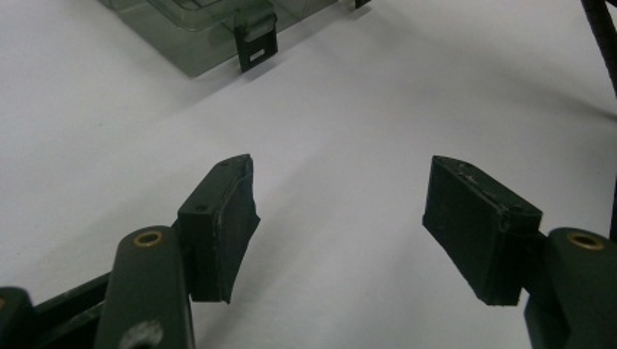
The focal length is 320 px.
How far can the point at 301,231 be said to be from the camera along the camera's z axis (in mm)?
144

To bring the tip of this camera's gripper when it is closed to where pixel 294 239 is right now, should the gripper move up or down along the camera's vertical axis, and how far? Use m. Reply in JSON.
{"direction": "down", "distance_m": 0.027}

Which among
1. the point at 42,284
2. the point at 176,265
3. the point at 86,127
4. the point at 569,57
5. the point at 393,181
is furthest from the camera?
the point at 569,57

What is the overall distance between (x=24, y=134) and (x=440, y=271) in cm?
19.6

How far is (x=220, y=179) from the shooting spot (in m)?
0.086

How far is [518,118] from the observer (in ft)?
0.771

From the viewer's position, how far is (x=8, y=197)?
0.390ft

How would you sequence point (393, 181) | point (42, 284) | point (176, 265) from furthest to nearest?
point (393, 181) → point (42, 284) → point (176, 265)

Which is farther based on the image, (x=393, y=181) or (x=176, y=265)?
(x=393, y=181)

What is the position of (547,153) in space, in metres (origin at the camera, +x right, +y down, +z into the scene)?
(0.171, -0.015, 0.223)

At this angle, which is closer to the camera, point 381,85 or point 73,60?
point 73,60

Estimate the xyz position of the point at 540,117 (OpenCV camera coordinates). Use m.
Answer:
(0.180, -0.045, 0.243)

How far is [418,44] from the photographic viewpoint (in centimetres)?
24.6

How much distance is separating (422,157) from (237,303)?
0.428 ft

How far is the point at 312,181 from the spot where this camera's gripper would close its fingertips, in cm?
4.8

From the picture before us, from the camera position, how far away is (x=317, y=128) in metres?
0.177

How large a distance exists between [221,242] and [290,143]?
0.100 m

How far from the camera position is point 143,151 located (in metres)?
0.142

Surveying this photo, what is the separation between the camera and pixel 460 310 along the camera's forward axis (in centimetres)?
14.6

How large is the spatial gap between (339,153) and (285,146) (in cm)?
3.0

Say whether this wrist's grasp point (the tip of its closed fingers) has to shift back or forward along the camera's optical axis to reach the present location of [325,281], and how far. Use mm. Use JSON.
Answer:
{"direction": "forward", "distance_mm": 24}

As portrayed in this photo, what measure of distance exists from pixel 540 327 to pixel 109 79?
0.190 metres

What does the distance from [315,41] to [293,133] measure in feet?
0.267

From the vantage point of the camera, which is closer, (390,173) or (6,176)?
(6,176)

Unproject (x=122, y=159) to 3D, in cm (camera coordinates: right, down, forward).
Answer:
(-8.2, -0.7, 13.8)

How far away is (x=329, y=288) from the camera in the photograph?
13.5 cm

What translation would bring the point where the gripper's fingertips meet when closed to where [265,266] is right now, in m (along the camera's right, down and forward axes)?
(-0.028, 0.037, 0.021)
